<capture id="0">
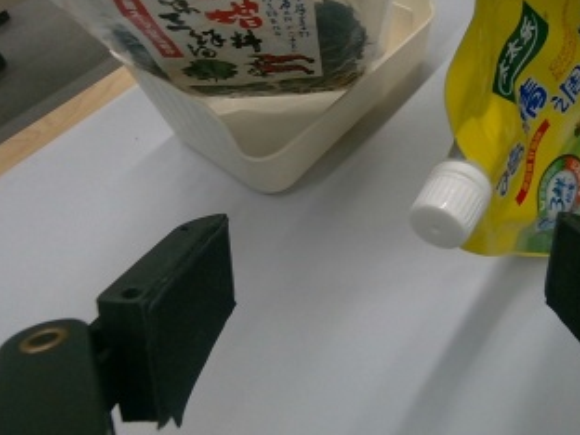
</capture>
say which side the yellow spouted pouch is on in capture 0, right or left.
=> Right.
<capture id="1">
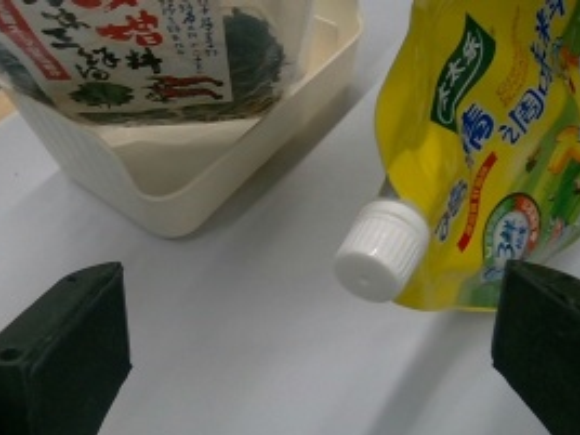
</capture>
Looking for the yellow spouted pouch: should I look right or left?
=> Right.
